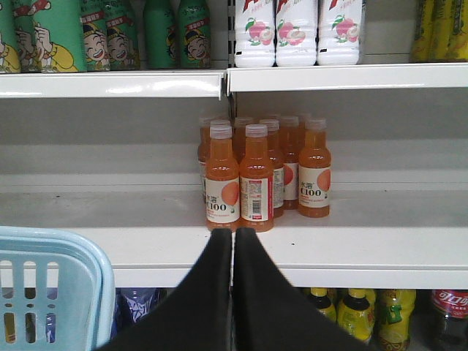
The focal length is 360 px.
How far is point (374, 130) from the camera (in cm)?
84.1
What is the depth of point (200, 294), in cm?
7.7
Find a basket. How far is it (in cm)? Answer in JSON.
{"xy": [57, 295], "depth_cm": 29.3}
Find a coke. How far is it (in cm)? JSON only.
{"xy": [449, 303], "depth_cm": 71.8}
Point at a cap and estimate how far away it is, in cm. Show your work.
Pixel: (254, 131)
Edges: (246, 130), (267, 130)
Span in the image = 267 - 246 = 21 px
Real span ≈ 3.8 cm
Distance from the camera = focal length × real span / span in the image = 360 × 3.8 / 21 = 65.1 cm
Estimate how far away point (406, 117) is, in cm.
82.8
